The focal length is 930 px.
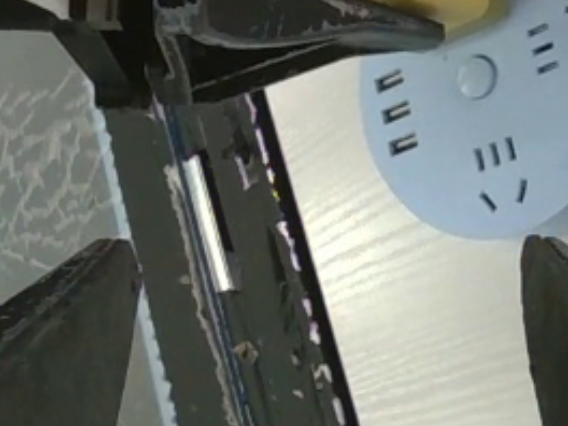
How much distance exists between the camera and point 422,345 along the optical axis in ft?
1.185

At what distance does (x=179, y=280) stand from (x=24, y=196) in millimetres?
171

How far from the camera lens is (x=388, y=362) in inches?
14.79

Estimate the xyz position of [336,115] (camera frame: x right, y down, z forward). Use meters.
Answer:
(0.023, -0.042, 0.392)

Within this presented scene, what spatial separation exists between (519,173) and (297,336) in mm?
155

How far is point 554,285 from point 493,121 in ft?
0.591

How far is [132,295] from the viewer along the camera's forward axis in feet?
0.499

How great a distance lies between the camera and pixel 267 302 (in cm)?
42.8

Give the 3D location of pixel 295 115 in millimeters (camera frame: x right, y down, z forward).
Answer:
(6, -44, 412)

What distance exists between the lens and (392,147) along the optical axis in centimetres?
33.1

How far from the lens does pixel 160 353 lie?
19.19 inches

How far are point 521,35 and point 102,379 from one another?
0.667 feet

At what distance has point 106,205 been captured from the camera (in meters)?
0.523

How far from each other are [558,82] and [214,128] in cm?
21.1

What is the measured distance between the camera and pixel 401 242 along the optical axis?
0.368m

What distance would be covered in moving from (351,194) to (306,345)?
0.071m

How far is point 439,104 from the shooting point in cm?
31.3

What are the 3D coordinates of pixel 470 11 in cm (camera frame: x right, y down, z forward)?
(5.9, -6.3, 28.5)
